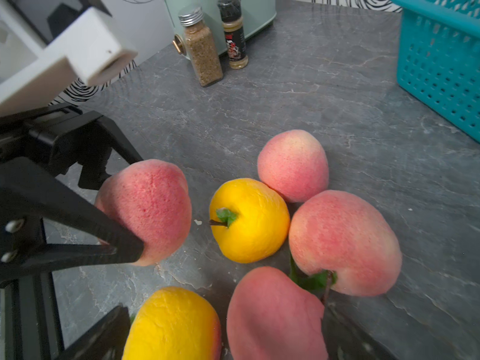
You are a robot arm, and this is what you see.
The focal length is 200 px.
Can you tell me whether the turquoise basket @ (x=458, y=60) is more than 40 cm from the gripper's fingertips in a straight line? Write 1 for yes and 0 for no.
0

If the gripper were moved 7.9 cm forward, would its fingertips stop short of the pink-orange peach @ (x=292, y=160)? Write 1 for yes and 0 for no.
1

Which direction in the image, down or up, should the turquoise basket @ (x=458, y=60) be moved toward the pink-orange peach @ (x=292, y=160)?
down

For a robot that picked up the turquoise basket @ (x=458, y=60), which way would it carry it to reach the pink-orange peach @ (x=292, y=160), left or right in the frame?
left

